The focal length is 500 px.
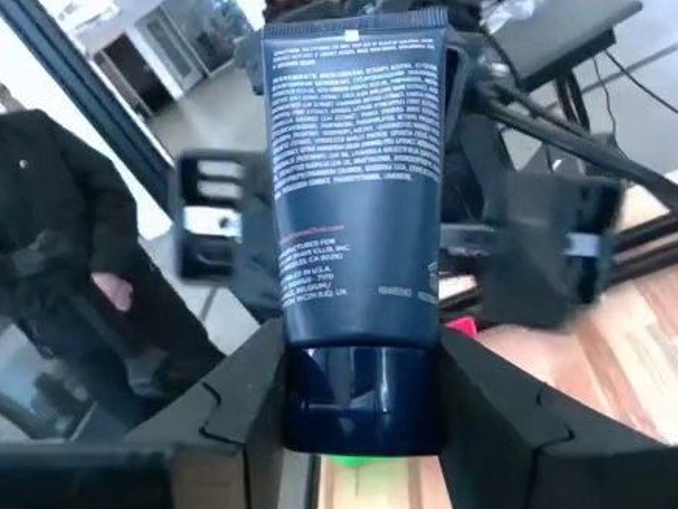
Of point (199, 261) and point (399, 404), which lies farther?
point (199, 261)

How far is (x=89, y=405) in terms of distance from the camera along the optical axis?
2.06m

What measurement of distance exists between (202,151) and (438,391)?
147 mm

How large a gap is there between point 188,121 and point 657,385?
15.303 ft

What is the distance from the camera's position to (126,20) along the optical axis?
14.322ft

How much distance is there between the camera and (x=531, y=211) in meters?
0.19

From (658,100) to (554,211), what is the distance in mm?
2667

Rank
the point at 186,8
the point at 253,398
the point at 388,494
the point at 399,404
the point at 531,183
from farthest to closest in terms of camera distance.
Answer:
the point at 186,8, the point at 388,494, the point at 531,183, the point at 399,404, the point at 253,398

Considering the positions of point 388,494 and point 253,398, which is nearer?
point 253,398

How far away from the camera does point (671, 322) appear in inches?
23.47

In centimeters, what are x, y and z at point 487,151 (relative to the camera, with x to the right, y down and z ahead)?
(6.1, -4.2, 21.0)

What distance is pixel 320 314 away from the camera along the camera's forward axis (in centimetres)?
9.2

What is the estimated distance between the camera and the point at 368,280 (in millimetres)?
93

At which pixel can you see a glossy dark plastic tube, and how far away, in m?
[356, 222], 0.097 m

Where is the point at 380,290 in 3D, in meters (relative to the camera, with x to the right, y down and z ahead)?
(0.007, 0.007, 0.093)

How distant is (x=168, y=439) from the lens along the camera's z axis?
0.06 meters

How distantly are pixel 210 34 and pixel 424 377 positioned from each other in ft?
16.81

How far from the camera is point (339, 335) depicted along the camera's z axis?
0.296 ft
